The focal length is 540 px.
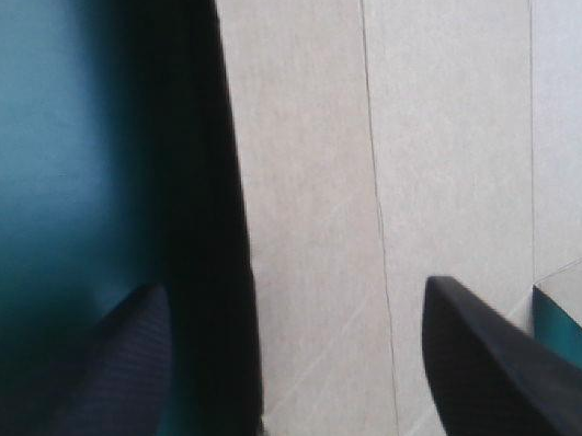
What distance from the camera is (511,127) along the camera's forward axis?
327 mm

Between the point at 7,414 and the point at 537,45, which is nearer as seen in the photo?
the point at 7,414

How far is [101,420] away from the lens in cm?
8.5

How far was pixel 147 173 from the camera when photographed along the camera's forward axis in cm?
13.8

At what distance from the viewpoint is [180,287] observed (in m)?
0.151

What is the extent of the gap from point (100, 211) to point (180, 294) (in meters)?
0.034

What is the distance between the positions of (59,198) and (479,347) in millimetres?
92

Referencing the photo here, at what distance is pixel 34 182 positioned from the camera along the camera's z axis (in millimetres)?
117

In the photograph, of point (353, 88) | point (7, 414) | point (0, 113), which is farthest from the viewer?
point (353, 88)

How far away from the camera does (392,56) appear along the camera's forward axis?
8.73 inches

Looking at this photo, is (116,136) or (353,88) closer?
(116,136)

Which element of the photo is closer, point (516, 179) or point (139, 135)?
point (139, 135)

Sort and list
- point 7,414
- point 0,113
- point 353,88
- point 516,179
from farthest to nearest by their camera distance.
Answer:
1. point 516,179
2. point 353,88
3. point 0,113
4. point 7,414

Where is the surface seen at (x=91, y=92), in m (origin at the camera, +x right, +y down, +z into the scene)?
(-0.046, -0.029, 0.124)

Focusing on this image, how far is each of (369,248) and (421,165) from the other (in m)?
0.053

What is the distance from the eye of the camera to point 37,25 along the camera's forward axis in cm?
11.3

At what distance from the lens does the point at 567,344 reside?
0.412 metres

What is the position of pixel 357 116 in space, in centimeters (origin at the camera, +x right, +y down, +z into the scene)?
(2.6, -3.9, 20.7)

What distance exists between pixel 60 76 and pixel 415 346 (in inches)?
7.95

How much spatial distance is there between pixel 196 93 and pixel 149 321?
66 millimetres

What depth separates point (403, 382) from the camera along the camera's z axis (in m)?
0.256

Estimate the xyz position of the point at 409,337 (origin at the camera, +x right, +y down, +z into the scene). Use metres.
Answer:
(0.055, 0.055, 0.257)

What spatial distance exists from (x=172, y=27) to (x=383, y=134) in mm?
110
